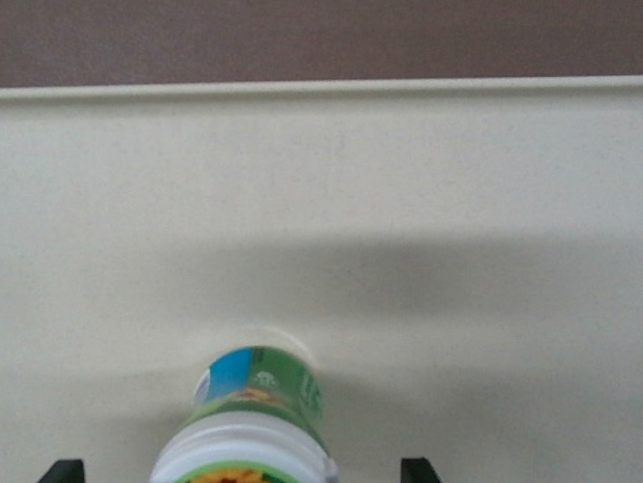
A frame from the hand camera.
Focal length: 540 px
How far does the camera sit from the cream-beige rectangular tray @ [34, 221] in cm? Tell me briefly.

The cream-beige rectangular tray @ [34, 221] lies at roughly 20.1 cm from the camera.

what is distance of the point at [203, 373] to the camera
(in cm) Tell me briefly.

From the viewpoint of this photo, the point at [203, 373] is 21.1 cm away.

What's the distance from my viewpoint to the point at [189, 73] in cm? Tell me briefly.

Looking through the camera, the point at [189, 73] is about 19.9 cm away.

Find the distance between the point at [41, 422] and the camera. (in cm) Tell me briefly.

The range from the camera to the point at [41, 422] is 21.0 cm.

